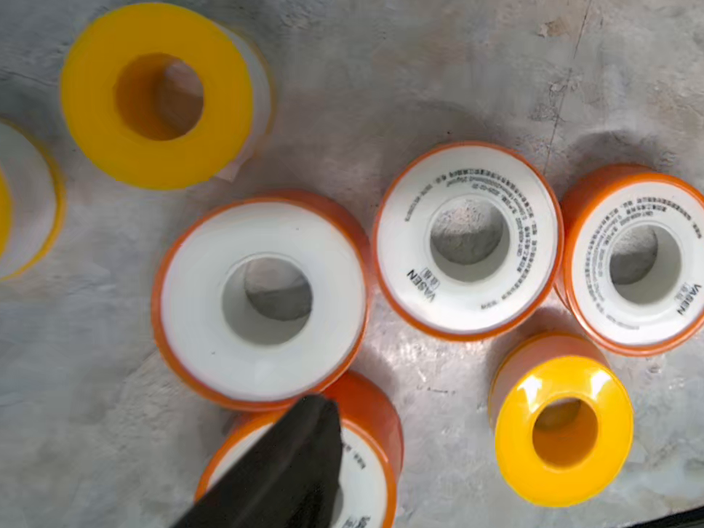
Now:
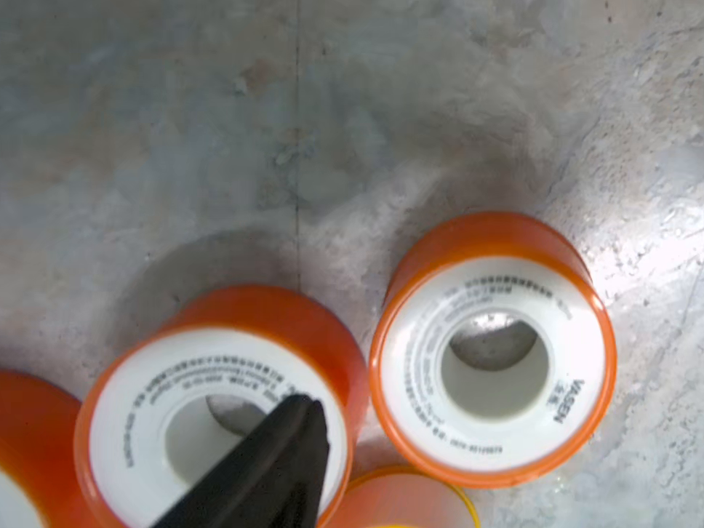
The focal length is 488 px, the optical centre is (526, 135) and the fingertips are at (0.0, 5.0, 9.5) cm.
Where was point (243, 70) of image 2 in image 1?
[548, 21]
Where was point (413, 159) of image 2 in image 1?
[638, 110]
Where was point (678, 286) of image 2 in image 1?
out of view
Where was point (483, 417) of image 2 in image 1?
[630, 302]
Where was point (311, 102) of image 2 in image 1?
[584, 54]
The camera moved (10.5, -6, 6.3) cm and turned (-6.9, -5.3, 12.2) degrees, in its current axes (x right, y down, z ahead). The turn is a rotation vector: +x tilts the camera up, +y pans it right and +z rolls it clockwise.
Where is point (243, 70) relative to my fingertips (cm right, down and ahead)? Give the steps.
Same point in image 1: (548, 21)
Lens distortion: small
Without the rotation = (548, 21) rotated by (6.9, 5.3, -12.2) degrees = (563, -51)
Disparity in x = 563 − 243 = 320 px
Pixels from centre = 563 − 526 = 37 px
Depth = (focal length × move right − pixels from centre × move ahead) / disparity = (488 × 10.5 − 37 × 6.3) / 320 = (5124 − 233.1) / 320 = 4890.9 / 320 = 15.3 cm
Right of the camera = (x − centre x) × depth / focal length = (243 − 526) × 15.3 / 488 = -8.9 cm
Down from the camera = (y − centre y) × depth / focal length = (70 − 135) × 15.3 / 488 = -2.0 cm
Offset = (right, down, depth) − fingertips = (-8.9, -2.0, 15.3) − (0.0, 5.0, 9.5) = (-8.9, -7.0, 5.8) cm
Would the fingertips close on that exact spot? no
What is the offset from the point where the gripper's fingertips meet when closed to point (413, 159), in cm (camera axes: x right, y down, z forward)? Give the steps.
Same point in image 1: (638, 110)
Lens distortion: small
Without the rotation = (638, 110) rotated by (6.9, 5.3, -12.2) degrees = (674, 20)
Disparity in x = 674 − 413 = 261 px
Pixels from centre = 674 − 526 = 148 px
Depth = (focal length × move right − pixels from centre × move ahead) / disparity = (488 × 10.5 − 148 × 6.3) / 261 = (5124 − 932.4) / 261 = 4191.6 / 261 = 16.1 cm
Right of the camera = (x − centre x) × depth / focal length = (413 − 526) × 16.1 / 488 = -3.7 cm
Down from the camera = (y − centre y) × depth / focal length = (159 − 135) × 16.1 / 488 = 0.8 cm
Offset = (right, down, depth) − fingertips = (-3.7, 0.8, 16.1) − (0.0, 5.0, 9.5) = (-3.7, -4.2, 6.6) cm
Would the fingertips close on that exact spot? no
